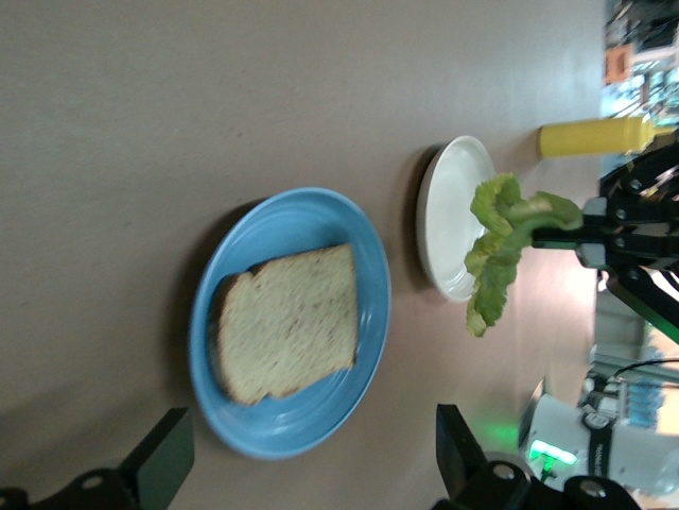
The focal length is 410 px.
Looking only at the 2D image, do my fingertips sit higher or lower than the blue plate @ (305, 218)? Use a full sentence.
The fingertips are lower in the 2D image.
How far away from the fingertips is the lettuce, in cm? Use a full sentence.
The lettuce is located 28.4 cm from the end effector's fingertips.
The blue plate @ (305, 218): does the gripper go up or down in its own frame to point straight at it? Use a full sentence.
In gripper coordinates, pointing straight at the blue plate @ (305, 218) requires the gripper to move up.
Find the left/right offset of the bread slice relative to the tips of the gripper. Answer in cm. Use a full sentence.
The lateral move that lines the hand up with the bread slice is 3.3 cm to the left.
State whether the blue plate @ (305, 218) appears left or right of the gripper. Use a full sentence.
To center on the blue plate, the arm must translate left.
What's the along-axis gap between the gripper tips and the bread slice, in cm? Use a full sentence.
The remaining forward travel before the fingers are even with the bread slice is 14.0 cm.
